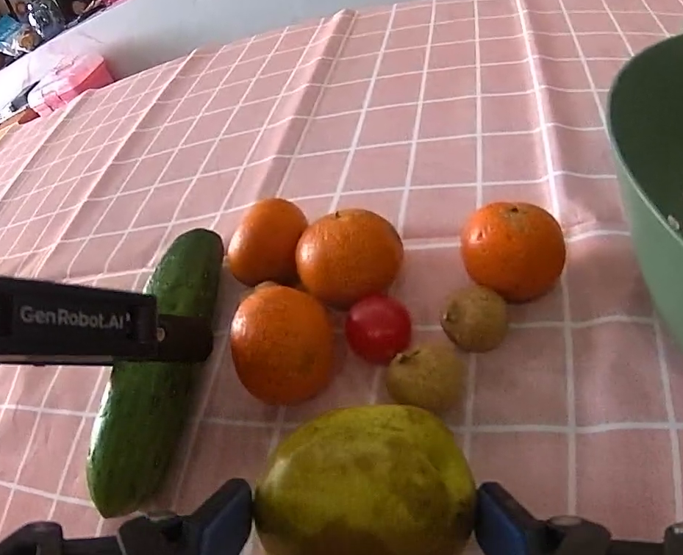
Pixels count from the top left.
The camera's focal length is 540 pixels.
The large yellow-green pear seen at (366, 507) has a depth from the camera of 109 millimetres.
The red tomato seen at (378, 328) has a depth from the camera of 213 millimetres.
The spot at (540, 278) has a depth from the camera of 205 millimetres.
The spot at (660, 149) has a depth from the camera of 204 millimetres.
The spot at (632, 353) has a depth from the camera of 190 millimetres.
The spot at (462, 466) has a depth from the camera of 121 millimetres.
